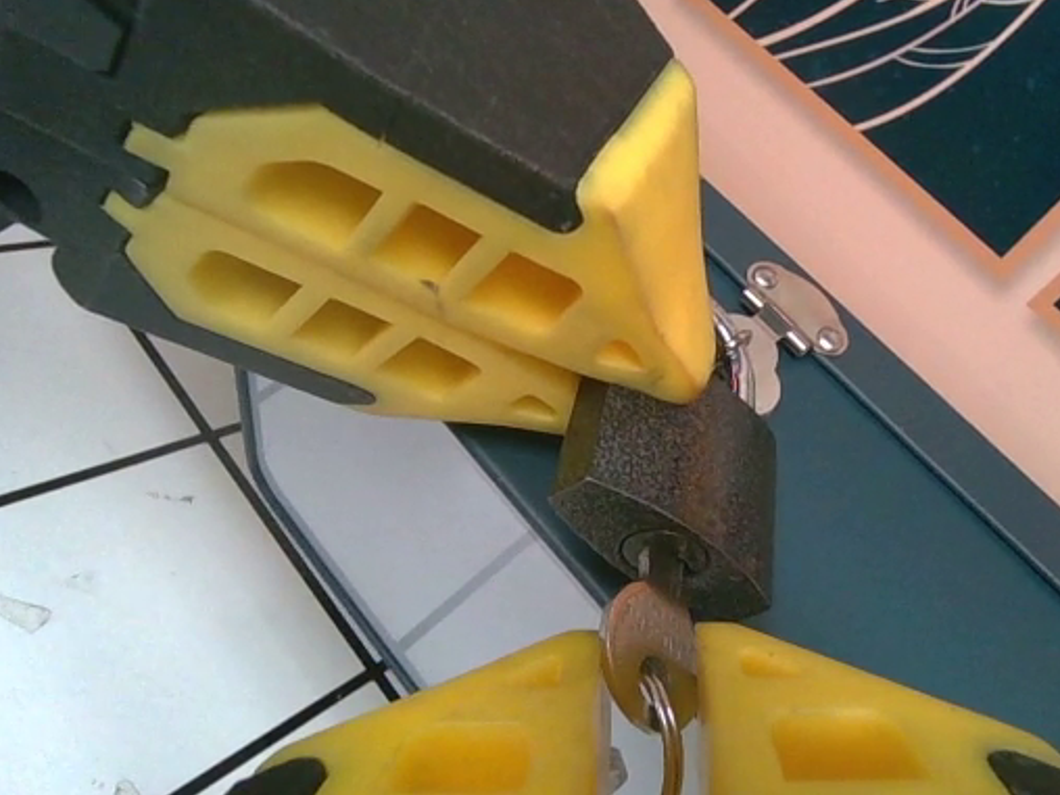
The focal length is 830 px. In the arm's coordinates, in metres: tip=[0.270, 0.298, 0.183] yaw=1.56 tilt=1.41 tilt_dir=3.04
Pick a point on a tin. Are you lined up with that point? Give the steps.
Tin: at (944, 547)
Going straight down, the gripper lands at: (647, 669)
Error right in the picture ≈ 0.051 m
Error up in the picture ≈ 0.034 m
Picture right, in the arm's axes = (cos(yaw), sin(yaw)) = (cos(1.56), sin(1.56)) = (0.011, 1.000)
Picture up, in the arm's axes = (-sin(yaw), cos(yaw)) = (-1.000, 0.011)
Move = error right · picture right + error up · picture up = 0.051 · (0.011, 1.000) + 0.034 · (-1.000, 0.011) = (-0.033, 0.051) m
Goal = tip + move = (0.270, 0.298) + (-0.033, 0.051) = (0.237, 0.349) m
Length of the move = √((-0.033)² + 0.051²) = 0.061 m
Lined up (within 0.02 m)? 0.061 ≥ 0.02, so no
